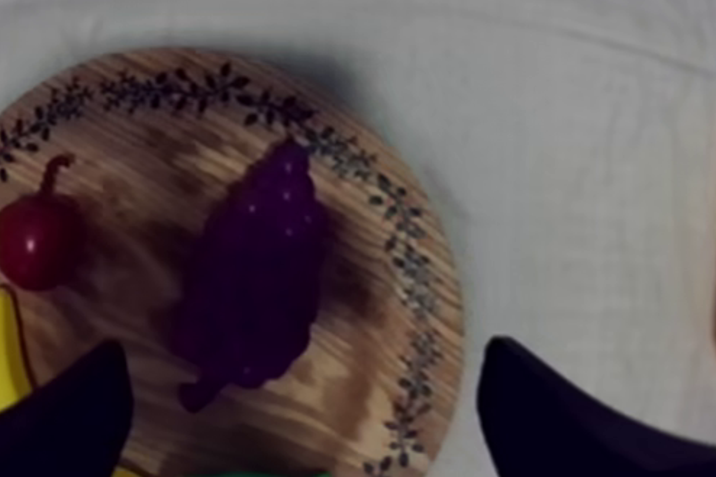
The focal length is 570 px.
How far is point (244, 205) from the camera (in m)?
0.241
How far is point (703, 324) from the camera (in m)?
0.313
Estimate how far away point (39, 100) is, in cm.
26.0
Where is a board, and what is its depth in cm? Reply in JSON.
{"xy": [189, 90], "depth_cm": 26.6}
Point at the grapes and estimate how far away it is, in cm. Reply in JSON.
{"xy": [260, 273], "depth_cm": 23.9}
